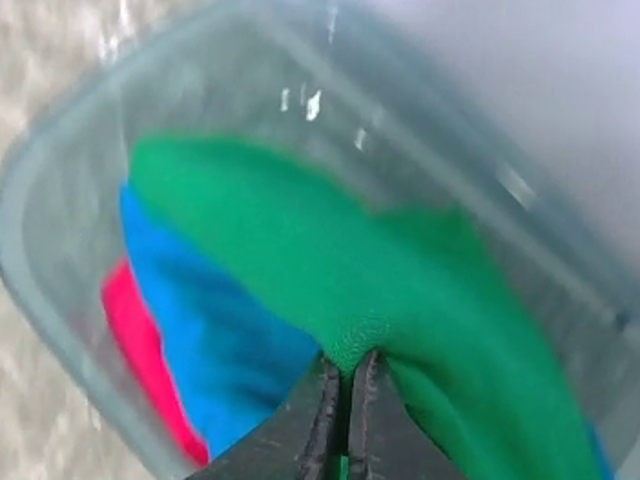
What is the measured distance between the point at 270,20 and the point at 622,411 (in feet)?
1.030

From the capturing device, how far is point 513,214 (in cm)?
44.1

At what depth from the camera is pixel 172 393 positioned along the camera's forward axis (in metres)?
0.366

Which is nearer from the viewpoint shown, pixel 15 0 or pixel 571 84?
pixel 571 84

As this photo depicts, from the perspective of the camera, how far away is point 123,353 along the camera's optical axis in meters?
0.398

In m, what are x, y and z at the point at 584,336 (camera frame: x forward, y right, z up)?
(0.440, 0.167, -0.061)

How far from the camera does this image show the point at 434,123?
0.423 meters

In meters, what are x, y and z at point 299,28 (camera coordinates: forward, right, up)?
(0.435, -0.011, 0.125)

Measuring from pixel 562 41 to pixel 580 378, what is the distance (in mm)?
211

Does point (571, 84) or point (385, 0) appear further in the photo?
point (385, 0)

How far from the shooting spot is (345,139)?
480 millimetres

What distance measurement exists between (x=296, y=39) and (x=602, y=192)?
20.0cm

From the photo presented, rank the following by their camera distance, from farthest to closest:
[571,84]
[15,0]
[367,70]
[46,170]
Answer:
[15,0] > [367,70] > [46,170] > [571,84]

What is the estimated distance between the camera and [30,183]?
39.7 cm

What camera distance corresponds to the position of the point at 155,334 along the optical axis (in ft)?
1.226

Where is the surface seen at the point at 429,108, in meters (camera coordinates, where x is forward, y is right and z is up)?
(0.421, 0.064, 0.076)

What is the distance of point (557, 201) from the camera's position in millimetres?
415

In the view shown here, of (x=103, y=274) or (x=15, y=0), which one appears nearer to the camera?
(x=103, y=274)

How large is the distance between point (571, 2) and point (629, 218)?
0.454ft

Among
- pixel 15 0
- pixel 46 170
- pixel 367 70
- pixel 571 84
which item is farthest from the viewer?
pixel 15 0

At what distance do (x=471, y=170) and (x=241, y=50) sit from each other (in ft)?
0.512

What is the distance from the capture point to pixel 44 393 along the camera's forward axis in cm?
44.3

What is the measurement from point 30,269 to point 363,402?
0.318 meters
